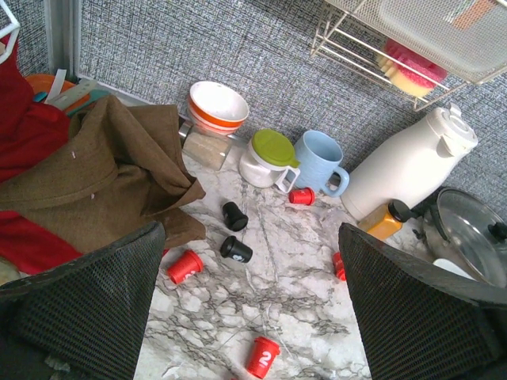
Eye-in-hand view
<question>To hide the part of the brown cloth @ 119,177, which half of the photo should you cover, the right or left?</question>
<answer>Left</answer>
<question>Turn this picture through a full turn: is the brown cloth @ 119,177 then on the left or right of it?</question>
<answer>Left</answer>
